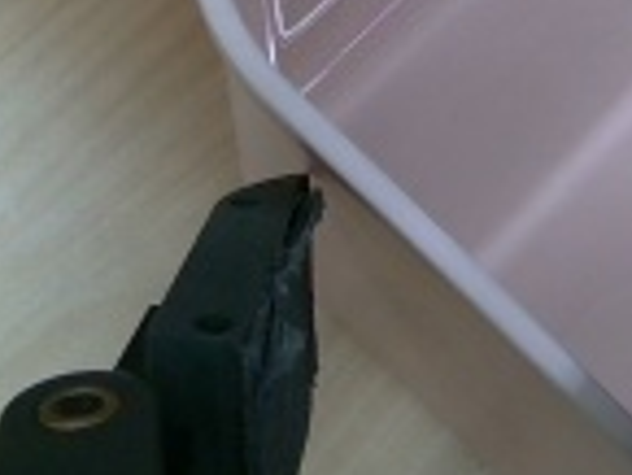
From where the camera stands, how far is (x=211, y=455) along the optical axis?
0.248ft

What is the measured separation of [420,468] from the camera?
0.204 metres

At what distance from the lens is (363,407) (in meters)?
0.206

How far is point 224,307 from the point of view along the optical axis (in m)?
0.080

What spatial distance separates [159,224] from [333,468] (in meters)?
0.065

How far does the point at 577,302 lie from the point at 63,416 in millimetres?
159

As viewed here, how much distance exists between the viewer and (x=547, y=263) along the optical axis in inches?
8.38

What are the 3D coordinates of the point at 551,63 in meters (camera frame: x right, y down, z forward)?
(0.057, -0.042, 0.221)

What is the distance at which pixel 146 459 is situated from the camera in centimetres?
6.7

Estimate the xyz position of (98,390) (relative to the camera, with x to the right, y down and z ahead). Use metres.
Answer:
(-0.016, 0.012, 0.075)

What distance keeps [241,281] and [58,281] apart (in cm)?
13.3

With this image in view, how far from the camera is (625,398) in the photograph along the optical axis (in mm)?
209

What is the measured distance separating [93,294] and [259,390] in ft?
0.446

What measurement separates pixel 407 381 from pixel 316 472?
0.027m

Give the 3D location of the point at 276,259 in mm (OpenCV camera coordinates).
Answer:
(-3, 2, 88)

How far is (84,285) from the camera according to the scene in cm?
20.8

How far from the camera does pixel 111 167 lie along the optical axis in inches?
8.36
